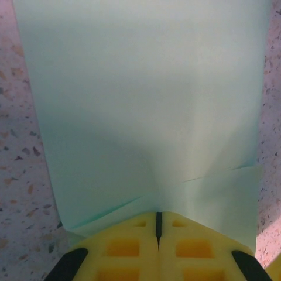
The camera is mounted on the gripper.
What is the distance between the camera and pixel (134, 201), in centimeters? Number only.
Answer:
8.8
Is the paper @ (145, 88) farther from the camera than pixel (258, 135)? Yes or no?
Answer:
No
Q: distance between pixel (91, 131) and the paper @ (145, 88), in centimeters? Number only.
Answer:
2.4
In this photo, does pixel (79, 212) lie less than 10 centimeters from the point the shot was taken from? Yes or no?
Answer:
Yes
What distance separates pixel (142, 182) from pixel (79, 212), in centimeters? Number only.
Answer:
2.5
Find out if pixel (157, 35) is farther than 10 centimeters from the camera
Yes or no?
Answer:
No
